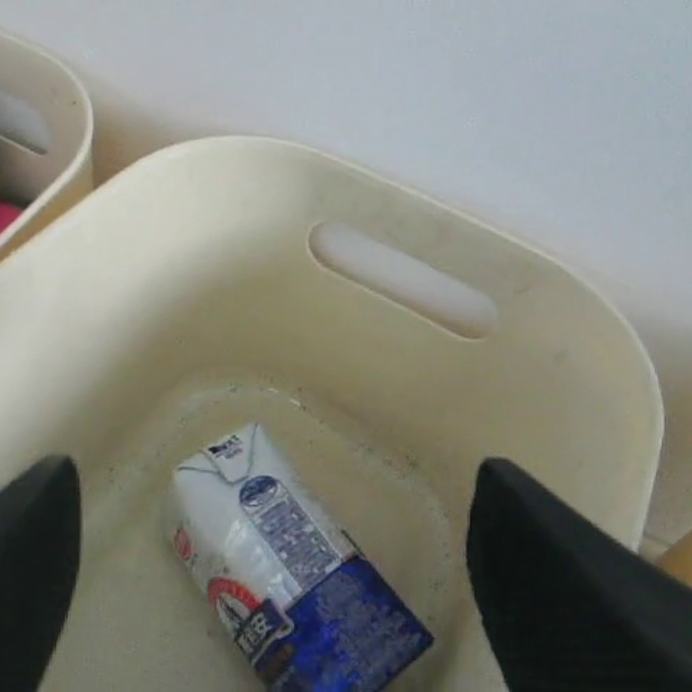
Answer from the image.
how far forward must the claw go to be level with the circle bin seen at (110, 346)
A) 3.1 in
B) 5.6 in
B
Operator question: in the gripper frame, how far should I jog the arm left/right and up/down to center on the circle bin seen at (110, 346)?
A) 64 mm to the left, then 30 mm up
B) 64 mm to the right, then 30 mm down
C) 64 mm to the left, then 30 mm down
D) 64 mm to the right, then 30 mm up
C
